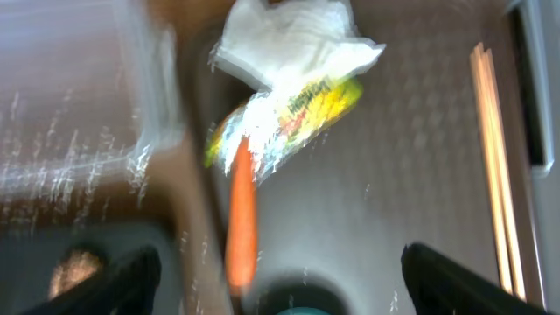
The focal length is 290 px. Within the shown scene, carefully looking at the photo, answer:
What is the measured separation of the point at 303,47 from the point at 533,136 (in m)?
0.219

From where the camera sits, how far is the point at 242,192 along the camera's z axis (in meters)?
0.251

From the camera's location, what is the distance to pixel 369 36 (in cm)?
26.2

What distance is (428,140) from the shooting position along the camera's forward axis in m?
0.268

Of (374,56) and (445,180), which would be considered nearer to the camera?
(374,56)

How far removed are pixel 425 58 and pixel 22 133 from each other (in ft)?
1.259

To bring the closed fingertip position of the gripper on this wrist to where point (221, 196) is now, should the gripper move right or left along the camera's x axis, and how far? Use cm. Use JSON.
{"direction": "left", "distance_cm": 5.6}

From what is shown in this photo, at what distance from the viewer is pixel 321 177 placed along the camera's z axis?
269 mm

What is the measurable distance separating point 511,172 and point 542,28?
4.91 inches

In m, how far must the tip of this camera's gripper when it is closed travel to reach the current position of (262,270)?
0.195

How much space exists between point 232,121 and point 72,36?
0.171 metres

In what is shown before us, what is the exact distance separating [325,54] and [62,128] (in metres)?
0.250

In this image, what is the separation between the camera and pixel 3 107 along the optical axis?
26.1 centimetres

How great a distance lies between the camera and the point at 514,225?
0.270 meters

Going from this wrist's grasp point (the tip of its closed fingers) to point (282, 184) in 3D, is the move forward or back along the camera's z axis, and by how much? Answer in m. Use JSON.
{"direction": "forward", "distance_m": 0.174}

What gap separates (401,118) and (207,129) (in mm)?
181

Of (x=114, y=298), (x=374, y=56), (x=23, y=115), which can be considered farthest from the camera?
(x=23, y=115)

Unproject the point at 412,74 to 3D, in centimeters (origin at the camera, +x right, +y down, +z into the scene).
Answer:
(12.2, -7.8, 26.4)

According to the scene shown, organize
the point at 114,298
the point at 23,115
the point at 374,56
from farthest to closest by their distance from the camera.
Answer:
the point at 23,115, the point at 374,56, the point at 114,298

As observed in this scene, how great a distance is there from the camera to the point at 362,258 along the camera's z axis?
275 mm

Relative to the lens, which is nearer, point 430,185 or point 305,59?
point 305,59

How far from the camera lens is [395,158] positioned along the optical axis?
0.269 meters

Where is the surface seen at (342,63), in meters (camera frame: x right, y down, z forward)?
(0.050, -0.078, 0.235)

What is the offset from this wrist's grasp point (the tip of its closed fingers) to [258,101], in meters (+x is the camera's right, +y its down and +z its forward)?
(-0.020, -0.082, 0.152)

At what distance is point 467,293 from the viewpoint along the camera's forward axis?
0.064 meters

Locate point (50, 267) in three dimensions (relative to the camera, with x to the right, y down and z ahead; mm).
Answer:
(-223, 105, 270)

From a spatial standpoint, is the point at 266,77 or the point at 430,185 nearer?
the point at 266,77
